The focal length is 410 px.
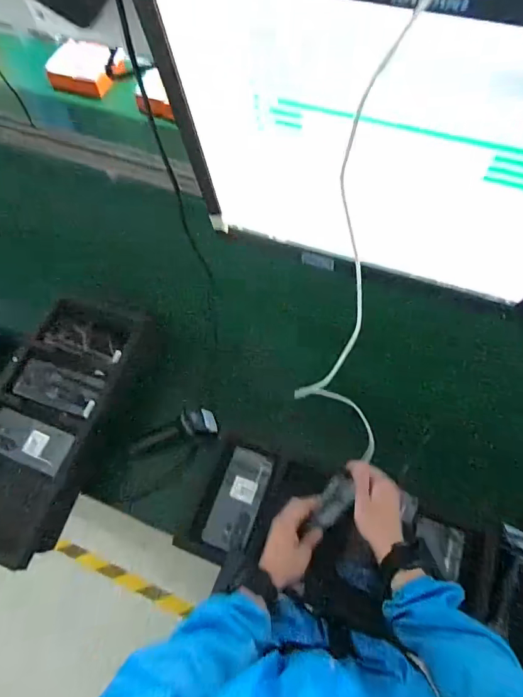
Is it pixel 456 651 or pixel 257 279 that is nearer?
pixel 456 651

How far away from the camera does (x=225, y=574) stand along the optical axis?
0.66 metres

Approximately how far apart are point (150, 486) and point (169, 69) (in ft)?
2.15

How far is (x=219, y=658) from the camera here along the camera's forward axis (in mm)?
447

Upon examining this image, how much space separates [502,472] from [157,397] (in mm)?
636

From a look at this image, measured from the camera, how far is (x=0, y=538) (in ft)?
2.16

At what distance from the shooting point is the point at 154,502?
2.426 feet

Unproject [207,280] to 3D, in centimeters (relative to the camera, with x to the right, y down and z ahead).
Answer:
(-10.7, -13.4, 81.9)

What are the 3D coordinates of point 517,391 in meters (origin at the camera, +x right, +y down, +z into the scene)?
(0.438, 0.074, 0.708)

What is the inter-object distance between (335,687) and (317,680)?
1.8 cm

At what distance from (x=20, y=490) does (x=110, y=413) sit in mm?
189

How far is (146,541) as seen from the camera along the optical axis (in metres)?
1.54

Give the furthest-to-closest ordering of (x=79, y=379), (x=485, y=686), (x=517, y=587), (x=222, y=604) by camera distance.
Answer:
(x=79, y=379) → (x=517, y=587) → (x=222, y=604) → (x=485, y=686)

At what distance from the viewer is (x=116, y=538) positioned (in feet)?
4.89

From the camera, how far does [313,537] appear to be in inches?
24.36

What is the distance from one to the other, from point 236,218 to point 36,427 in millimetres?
566

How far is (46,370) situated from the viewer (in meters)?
0.81

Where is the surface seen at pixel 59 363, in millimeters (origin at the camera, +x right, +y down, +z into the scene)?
(-397, 30, 811)

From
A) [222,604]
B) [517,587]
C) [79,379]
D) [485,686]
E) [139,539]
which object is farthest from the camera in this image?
[139,539]

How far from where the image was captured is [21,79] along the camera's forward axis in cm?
149.0

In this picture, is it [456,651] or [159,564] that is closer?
[456,651]

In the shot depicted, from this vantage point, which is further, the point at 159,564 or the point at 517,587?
the point at 159,564

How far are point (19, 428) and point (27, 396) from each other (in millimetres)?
62
